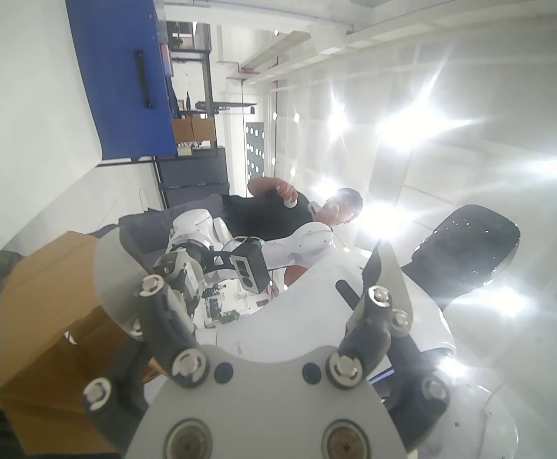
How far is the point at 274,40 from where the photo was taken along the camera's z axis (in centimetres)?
572.5

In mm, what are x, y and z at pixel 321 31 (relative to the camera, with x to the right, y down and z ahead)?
(1197, -4664, 4653)

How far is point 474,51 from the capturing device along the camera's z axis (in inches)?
123.61

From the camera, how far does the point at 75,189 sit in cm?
144.9

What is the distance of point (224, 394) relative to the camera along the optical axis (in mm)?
55

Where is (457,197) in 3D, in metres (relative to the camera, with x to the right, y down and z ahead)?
(3.713, -0.641, 3.959)

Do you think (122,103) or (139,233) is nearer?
(122,103)

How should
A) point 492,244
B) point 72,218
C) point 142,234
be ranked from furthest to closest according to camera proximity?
point 72,218 → point 142,234 → point 492,244

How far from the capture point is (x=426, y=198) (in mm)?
4472

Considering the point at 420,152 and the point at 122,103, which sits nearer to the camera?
the point at 122,103

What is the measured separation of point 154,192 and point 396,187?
17.537 feet

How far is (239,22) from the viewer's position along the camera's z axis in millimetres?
4564

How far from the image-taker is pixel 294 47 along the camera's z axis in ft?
19.33

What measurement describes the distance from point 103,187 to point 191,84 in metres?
3.03

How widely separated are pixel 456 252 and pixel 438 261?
40 mm

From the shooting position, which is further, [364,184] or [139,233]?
[364,184]

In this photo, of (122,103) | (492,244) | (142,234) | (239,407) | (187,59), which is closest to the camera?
(239,407)

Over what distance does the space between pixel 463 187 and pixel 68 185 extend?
213.89 inches

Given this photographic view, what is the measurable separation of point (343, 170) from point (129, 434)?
635.3 centimetres

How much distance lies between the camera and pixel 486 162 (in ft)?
11.23

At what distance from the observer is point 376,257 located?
10.4 centimetres

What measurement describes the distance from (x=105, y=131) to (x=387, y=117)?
5.68m

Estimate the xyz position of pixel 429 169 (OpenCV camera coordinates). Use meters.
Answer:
(3.391, -1.276, 4.315)
